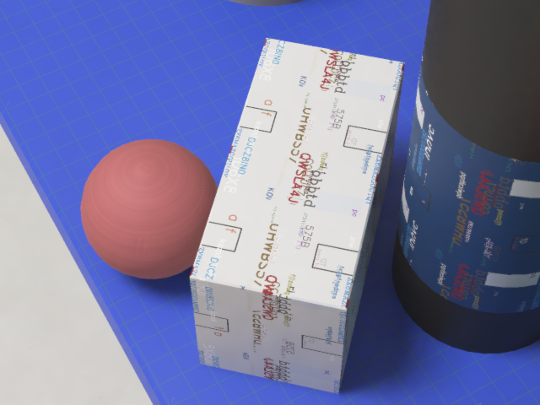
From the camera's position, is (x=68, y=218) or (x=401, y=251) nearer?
(x=401, y=251)

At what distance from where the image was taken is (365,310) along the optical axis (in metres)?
0.600

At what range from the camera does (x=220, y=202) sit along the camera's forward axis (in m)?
0.536

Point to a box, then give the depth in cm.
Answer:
[297, 215], 53.2 cm

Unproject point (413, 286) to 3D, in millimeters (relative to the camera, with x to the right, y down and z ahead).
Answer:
(67, 39, 575)

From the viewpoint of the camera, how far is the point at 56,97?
67.3 cm

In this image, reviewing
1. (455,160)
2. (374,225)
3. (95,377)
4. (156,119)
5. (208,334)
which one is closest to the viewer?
(455,160)

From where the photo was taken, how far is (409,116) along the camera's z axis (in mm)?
665

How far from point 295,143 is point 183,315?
0.350ft

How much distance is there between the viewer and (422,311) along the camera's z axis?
0.582 m

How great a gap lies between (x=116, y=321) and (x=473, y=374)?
172mm

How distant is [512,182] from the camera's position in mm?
470

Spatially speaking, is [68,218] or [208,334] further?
[68,218]

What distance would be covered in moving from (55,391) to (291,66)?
0.930m

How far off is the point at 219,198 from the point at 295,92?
0.221 feet

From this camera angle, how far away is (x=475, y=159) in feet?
1.539

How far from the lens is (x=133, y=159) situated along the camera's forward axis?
1.868ft

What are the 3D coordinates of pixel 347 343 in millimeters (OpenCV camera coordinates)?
(35, 64, 562)
